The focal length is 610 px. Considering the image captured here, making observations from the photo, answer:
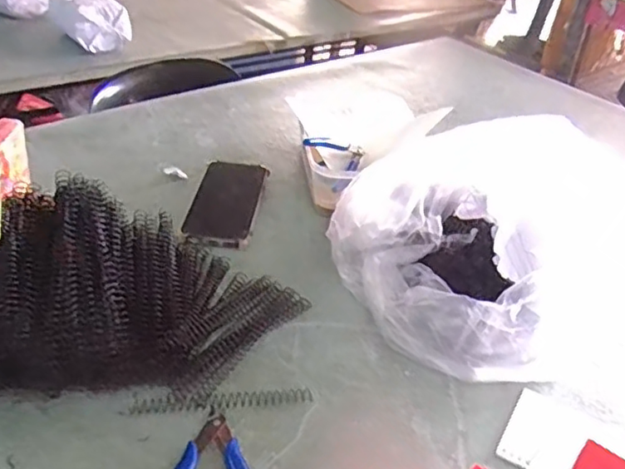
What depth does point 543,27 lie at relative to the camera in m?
2.39

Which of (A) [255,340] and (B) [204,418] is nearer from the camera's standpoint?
(B) [204,418]

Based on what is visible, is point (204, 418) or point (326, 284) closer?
point (204, 418)

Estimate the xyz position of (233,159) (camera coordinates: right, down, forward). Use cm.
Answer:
(-11.2, -10.6, 86.6)

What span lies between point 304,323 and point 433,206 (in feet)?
0.62

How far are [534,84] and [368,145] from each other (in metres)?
0.59

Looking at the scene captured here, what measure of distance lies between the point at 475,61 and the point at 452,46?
71 millimetres

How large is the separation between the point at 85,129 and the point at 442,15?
5.383 feet

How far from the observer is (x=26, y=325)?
46.8cm

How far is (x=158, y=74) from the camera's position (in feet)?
4.40

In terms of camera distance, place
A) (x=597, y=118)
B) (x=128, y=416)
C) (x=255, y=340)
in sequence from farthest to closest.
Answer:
(x=597, y=118), (x=255, y=340), (x=128, y=416)

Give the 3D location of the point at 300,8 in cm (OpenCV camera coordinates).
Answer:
(-4.4, -83.2, 226.1)

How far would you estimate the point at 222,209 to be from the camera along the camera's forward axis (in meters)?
0.74

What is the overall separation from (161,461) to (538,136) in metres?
0.45

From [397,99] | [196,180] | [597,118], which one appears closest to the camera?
[196,180]

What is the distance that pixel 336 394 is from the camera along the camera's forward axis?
53.1 centimetres

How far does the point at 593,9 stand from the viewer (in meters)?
2.12

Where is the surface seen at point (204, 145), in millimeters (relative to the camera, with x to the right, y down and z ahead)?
(-156, -129, 888)

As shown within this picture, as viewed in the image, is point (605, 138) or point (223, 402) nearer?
point (223, 402)

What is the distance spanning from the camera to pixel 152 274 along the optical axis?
1.822 feet

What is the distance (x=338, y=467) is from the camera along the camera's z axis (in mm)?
472

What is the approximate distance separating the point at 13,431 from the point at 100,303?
117 mm

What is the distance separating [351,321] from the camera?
1.980 feet
